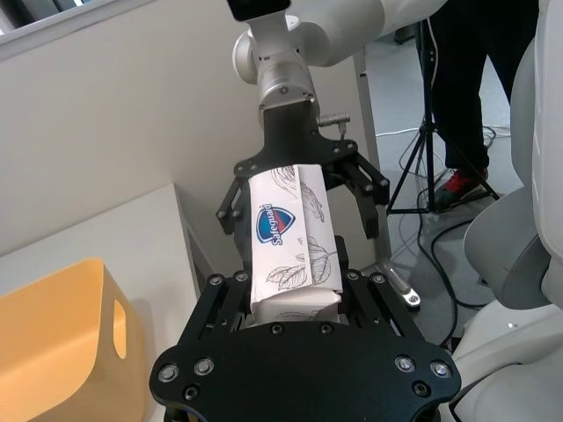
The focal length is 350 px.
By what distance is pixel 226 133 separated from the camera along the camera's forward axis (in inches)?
35.19

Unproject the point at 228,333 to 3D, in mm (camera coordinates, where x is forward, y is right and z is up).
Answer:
(118, -18, -42)

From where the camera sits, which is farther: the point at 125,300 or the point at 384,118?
the point at 384,118

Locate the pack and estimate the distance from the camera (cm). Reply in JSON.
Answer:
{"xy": [290, 246], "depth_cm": 15.1}

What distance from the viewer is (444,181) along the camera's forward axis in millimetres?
2055

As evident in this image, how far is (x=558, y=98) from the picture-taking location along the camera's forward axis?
0.26m

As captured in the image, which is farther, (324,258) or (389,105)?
(389,105)

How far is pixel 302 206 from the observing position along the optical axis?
157 millimetres

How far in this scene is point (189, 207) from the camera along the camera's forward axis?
964 mm

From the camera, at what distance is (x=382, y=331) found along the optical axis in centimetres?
12.5

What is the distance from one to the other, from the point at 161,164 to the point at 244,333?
2.673 ft

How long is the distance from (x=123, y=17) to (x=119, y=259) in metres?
0.48

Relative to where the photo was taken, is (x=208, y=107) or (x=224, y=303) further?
(x=208, y=107)

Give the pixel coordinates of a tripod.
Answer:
(422, 168)

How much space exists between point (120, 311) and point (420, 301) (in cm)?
133.0

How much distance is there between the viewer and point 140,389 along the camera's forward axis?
1.330ft

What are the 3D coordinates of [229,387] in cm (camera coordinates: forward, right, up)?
(10.0, -1.5, -5.1)

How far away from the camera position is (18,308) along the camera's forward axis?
412 millimetres

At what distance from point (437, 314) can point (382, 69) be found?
2.98 metres
